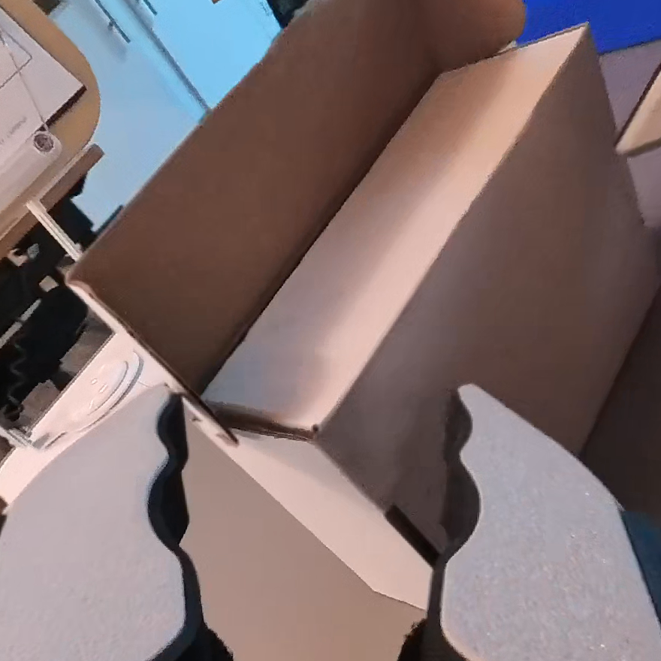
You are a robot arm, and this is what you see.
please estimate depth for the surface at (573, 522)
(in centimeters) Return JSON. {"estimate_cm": 8.5}
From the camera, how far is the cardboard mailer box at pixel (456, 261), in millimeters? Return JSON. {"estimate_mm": 156}
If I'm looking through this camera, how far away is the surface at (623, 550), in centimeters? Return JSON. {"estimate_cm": 8.0}
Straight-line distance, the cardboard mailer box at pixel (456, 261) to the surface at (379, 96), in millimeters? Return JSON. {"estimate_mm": 74}
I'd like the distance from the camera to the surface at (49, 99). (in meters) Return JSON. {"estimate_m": 0.448}
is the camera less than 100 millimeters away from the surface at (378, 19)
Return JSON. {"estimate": false}
